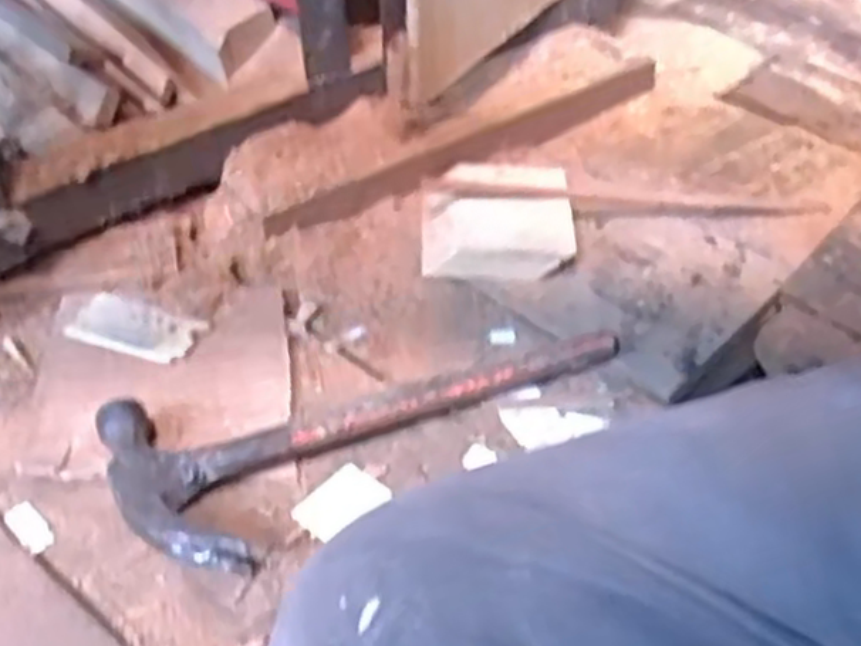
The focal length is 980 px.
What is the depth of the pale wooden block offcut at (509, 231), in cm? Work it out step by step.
Edge pixels: (421, 227), (576, 227)
Real size ≈ 11.4 cm
Apparent size = 576 - 421 = 155 px
Distance from the camera = focal length * real size / apparent size = 980 * 11.4 / 155 = 72.1 cm
